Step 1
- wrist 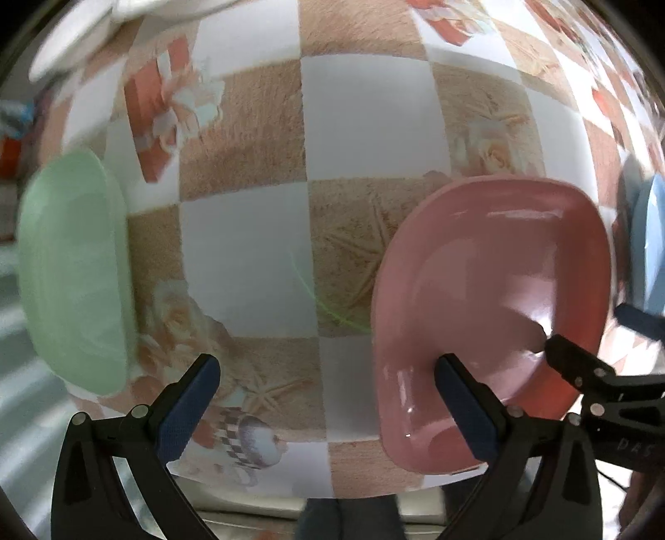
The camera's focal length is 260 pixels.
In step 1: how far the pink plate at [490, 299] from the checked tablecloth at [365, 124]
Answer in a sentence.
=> I get 100 mm.
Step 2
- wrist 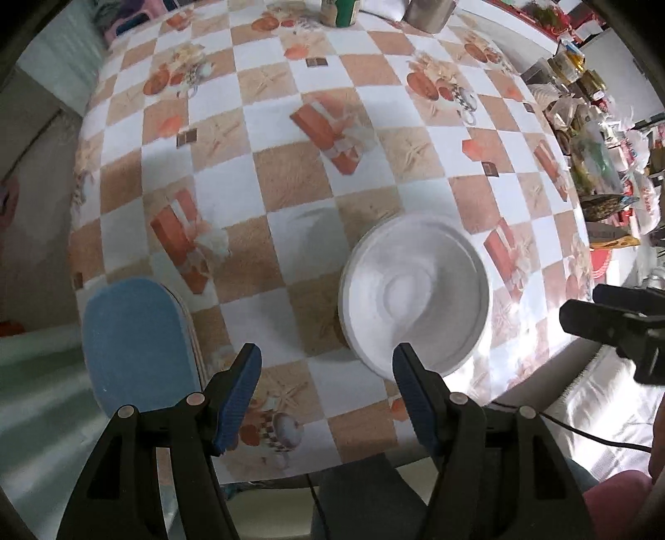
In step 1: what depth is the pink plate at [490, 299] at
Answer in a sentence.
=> It's about 104 mm away.
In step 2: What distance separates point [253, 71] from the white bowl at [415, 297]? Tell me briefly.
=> approx 316 mm
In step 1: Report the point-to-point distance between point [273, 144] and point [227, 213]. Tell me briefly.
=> roughly 38 mm
